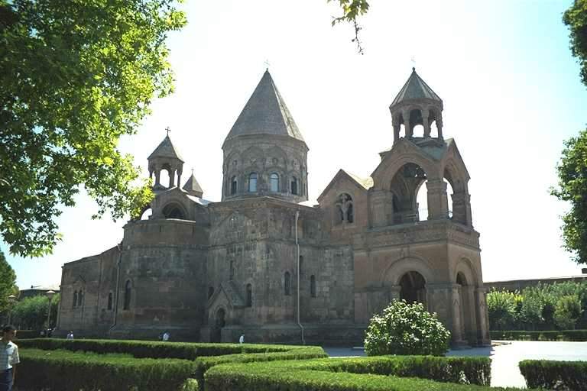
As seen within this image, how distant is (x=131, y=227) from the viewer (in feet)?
95.0

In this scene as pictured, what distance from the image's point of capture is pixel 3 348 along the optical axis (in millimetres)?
9555

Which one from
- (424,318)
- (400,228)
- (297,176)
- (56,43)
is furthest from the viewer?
(297,176)

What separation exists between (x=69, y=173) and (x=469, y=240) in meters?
20.7

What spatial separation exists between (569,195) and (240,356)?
48.5 feet

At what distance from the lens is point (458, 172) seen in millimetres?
27516

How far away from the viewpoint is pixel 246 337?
80.8ft

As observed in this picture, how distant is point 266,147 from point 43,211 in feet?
64.2

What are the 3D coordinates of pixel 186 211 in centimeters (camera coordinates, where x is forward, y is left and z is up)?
(3062, 654, -100)

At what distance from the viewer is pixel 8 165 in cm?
1077

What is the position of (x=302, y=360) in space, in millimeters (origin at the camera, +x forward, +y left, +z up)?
(11789, -206, -3859)

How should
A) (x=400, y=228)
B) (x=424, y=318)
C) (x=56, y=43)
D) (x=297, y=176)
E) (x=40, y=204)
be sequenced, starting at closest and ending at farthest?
1. (x=56, y=43)
2. (x=40, y=204)
3. (x=424, y=318)
4. (x=400, y=228)
5. (x=297, y=176)

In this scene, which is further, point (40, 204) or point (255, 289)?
point (255, 289)

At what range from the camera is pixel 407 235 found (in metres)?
25.2

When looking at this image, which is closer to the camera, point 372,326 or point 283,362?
point 283,362

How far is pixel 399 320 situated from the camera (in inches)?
563

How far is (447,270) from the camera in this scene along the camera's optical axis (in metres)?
23.7

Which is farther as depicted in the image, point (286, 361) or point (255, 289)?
point (255, 289)

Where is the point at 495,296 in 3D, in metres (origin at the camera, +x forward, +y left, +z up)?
(43.72, -17.56, -8.80)

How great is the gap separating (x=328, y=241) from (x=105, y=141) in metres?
17.3

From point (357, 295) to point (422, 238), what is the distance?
464 cm

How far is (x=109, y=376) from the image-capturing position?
39.7ft

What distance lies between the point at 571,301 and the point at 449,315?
26.3m
